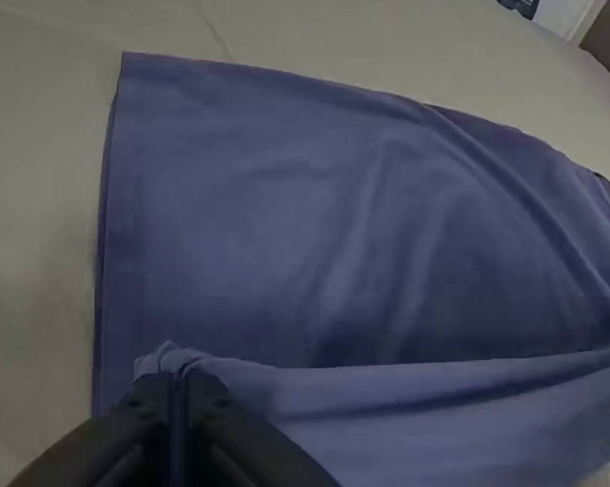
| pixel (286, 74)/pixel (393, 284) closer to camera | pixel (393, 284) |
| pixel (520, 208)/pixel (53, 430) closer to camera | pixel (53, 430) |
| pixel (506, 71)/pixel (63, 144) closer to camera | pixel (63, 144) |
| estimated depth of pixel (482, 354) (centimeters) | 27.6 |
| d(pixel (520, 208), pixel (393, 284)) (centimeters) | 18.4 |
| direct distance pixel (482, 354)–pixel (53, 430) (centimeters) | 26.2 |
